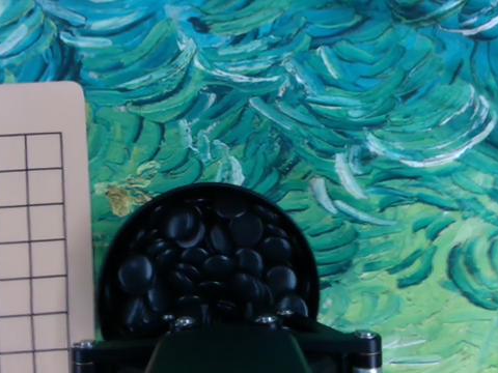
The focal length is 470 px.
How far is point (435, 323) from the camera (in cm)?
32.7
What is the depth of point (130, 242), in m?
0.281
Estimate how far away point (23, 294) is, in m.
0.311
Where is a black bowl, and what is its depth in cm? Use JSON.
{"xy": [210, 248], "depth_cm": 28.4}
